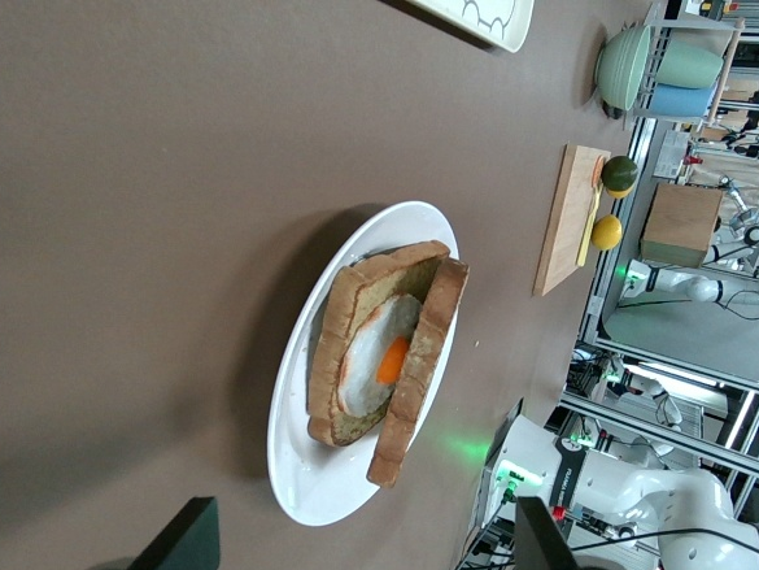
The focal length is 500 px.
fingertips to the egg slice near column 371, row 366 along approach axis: 150 millimeters
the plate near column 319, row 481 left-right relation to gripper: Left
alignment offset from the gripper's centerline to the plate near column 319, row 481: Left 43 millimeters / down 59 millimeters
